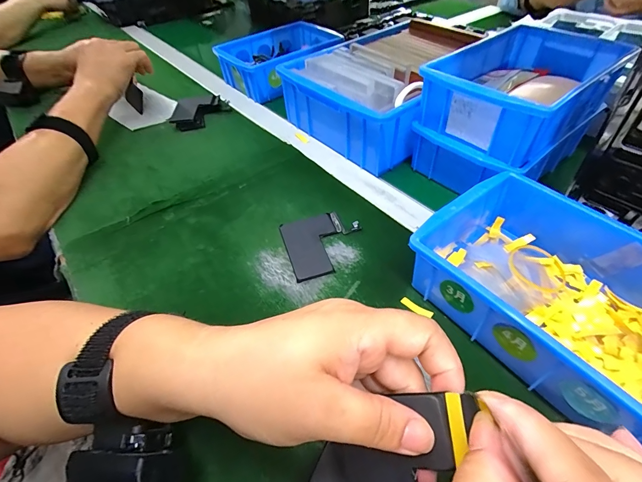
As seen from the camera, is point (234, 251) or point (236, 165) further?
point (236, 165)

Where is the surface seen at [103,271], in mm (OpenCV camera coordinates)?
(-217, 30, 330)

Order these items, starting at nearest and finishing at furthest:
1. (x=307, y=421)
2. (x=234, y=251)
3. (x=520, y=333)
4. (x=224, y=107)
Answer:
(x=307, y=421)
(x=520, y=333)
(x=234, y=251)
(x=224, y=107)

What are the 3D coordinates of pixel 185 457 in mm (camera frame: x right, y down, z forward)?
(-81, 130, 198)

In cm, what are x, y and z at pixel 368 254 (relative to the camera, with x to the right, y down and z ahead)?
(4.8, 1.3, 33.0)

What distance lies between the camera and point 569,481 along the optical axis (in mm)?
95

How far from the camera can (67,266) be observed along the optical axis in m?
0.337

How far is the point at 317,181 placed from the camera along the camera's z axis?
0.409 m

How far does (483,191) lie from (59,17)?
141.0cm

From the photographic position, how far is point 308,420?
12.9cm

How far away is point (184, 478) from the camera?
0.627 ft

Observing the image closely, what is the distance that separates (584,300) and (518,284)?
4.8 centimetres

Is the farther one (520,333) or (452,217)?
(452,217)

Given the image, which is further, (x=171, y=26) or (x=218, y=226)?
(x=171, y=26)

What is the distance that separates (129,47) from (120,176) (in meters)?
0.224

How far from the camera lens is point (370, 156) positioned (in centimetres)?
40.3

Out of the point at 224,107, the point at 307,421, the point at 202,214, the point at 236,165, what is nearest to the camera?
the point at 307,421

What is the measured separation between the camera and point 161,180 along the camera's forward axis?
43.5cm

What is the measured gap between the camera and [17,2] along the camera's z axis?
3.222ft

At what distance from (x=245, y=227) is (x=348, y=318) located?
24.4 cm

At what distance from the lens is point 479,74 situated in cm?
39.7

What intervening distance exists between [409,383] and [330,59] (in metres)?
0.459

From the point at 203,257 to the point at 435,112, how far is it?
0.285 m
